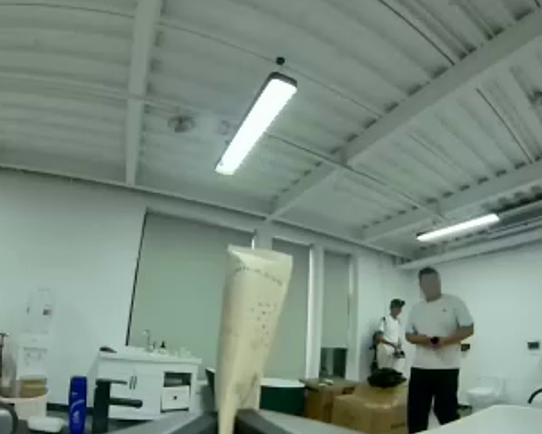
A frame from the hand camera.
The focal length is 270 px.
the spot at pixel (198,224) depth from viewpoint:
3669 millimeters.
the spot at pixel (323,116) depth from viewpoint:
2401 millimeters.
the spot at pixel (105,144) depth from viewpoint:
2677 millimeters.
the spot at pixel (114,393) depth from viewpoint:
1927 millimeters.
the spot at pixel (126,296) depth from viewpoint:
2792 millimeters.
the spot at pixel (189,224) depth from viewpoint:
3600 millimeters.
